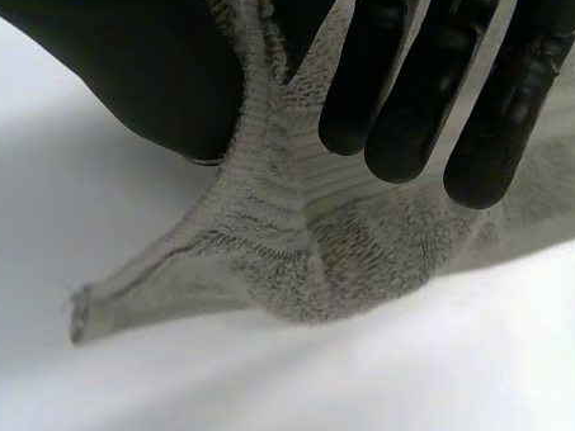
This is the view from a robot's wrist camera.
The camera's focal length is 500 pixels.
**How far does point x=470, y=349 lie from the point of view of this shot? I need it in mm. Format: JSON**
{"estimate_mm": 278}

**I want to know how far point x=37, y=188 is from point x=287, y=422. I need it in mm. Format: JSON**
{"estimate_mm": 151}

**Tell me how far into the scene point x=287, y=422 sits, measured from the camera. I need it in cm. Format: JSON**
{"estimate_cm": 23.9}

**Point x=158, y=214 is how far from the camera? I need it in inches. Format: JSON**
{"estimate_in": 8.7}

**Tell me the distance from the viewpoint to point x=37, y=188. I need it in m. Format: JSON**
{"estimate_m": 0.208}

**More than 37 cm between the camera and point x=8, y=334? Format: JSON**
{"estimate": false}

